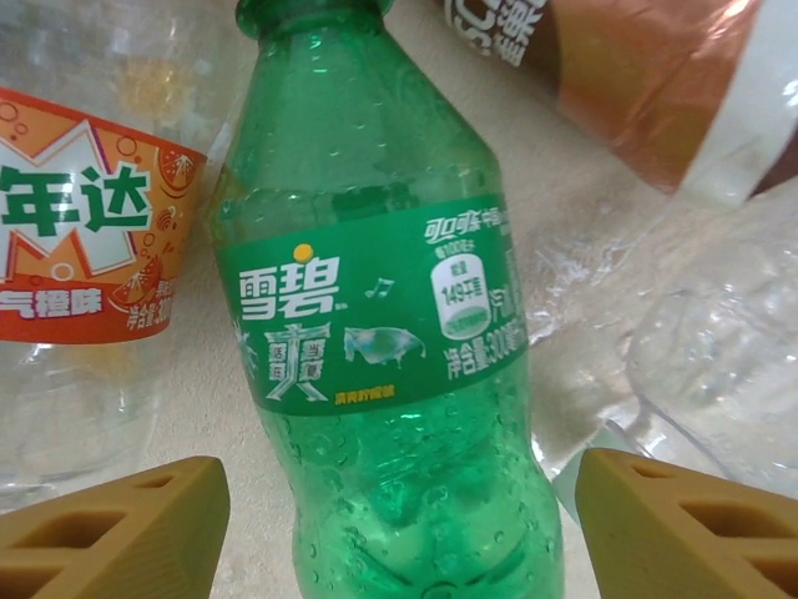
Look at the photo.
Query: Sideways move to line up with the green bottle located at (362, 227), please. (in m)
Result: 0.006 m to the left
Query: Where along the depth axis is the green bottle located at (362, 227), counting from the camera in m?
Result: 0.077 m
